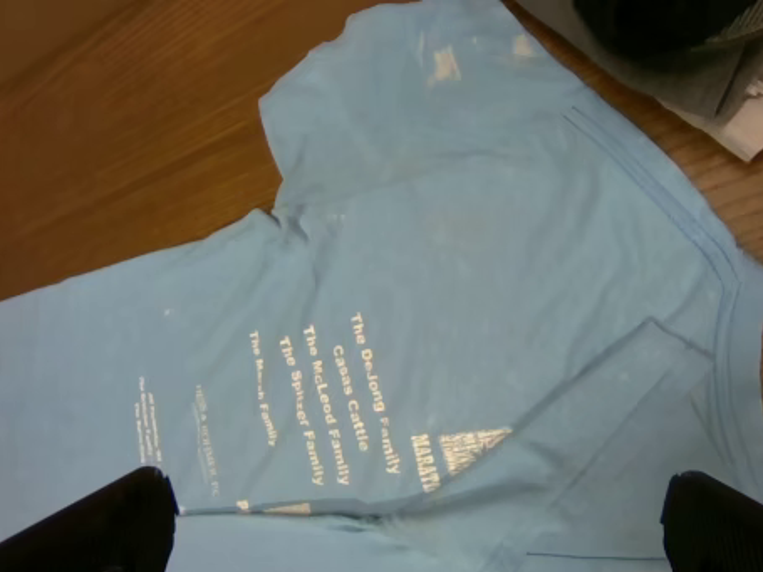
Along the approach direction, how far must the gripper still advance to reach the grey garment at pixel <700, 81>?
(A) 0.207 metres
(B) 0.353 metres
(A)
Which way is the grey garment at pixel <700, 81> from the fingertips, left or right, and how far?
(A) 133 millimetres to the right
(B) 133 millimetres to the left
(A)
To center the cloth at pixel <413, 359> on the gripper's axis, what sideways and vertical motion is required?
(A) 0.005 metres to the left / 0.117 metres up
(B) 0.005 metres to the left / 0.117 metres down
(B)
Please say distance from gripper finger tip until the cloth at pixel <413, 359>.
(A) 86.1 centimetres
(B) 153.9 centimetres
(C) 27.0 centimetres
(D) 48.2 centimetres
(C)
